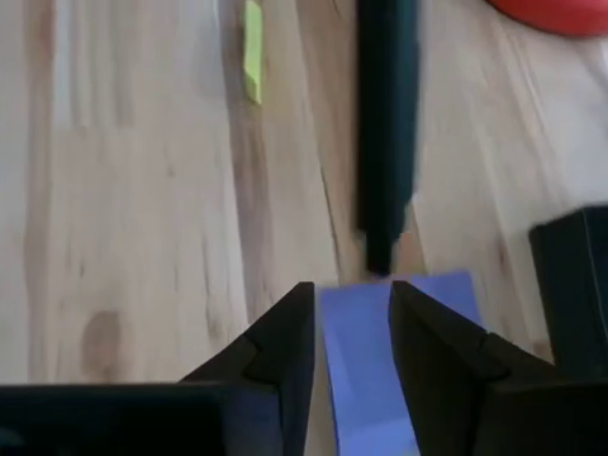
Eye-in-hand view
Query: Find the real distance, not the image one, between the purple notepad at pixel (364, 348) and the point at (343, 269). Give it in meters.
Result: ~0.038 m
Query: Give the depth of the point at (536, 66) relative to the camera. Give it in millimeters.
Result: ~232 mm
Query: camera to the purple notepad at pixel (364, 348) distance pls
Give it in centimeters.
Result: ~18.7 cm
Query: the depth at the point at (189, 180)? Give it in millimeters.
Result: ~205 mm
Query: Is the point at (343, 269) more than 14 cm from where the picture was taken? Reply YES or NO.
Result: YES
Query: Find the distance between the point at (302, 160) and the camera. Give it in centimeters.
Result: ~21.0 cm
